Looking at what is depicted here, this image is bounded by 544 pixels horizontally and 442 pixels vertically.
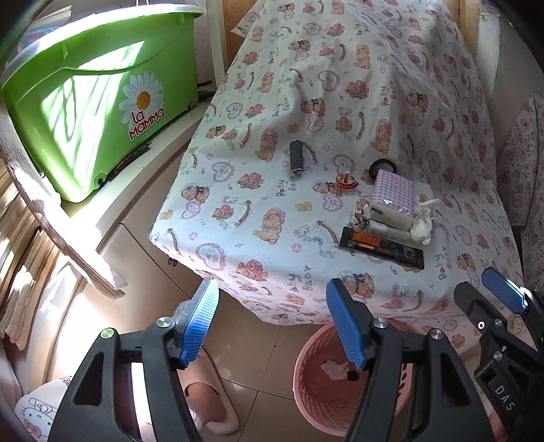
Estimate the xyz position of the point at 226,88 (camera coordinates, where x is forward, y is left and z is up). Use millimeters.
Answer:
(321, 82, 257)

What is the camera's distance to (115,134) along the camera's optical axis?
0.245 metres

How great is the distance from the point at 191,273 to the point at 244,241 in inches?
13.84

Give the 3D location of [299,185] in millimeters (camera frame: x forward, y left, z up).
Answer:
(260, -36, 52)

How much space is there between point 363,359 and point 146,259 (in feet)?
1.220

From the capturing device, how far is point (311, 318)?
0.416 m

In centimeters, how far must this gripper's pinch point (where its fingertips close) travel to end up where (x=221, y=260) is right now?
8.4

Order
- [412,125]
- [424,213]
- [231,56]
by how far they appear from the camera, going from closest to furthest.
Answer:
[424,213], [412,125], [231,56]

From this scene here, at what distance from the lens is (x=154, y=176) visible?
1.029 ft

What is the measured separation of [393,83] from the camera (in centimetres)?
20.0

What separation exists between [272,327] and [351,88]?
0.580 m

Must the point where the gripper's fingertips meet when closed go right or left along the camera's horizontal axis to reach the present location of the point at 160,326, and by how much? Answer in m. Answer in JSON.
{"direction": "left", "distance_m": 0.047}

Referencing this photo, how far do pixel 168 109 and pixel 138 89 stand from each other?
4.06 inches

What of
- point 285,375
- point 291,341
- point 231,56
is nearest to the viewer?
point 231,56

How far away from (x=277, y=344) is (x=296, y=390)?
24.9cm

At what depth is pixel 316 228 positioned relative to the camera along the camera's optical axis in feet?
0.706

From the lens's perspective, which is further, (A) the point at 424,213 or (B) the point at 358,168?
(B) the point at 358,168

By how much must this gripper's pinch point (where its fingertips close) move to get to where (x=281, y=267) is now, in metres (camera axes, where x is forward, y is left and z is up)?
(0.058, -0.010, -0.002)

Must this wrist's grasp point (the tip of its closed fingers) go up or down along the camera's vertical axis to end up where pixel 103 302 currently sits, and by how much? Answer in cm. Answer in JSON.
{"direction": "down", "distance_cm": 8.2}

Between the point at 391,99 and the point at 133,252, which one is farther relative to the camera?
the point at 133,252

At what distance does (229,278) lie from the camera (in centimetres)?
22.2

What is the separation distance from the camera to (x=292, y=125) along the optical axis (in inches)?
10.69

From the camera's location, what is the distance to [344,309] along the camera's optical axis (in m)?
0.087

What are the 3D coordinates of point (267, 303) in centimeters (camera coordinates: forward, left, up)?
(32.1, 0.5, -12.3)

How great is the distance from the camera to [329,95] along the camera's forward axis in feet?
0.814

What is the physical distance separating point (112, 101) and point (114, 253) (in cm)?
23.8

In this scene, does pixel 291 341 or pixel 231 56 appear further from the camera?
pixel 291 341
